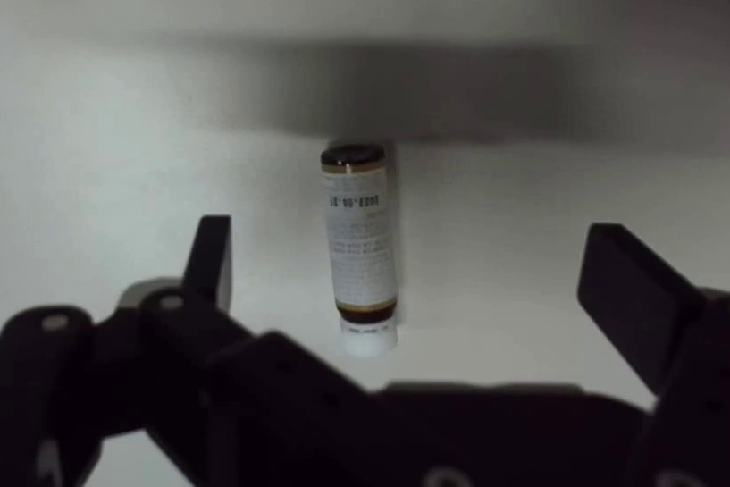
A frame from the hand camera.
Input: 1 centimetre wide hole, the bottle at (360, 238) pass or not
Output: no
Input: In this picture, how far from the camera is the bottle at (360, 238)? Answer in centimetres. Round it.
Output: 25 centimetres
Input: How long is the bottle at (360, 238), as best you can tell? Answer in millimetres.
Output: 85 millimetres
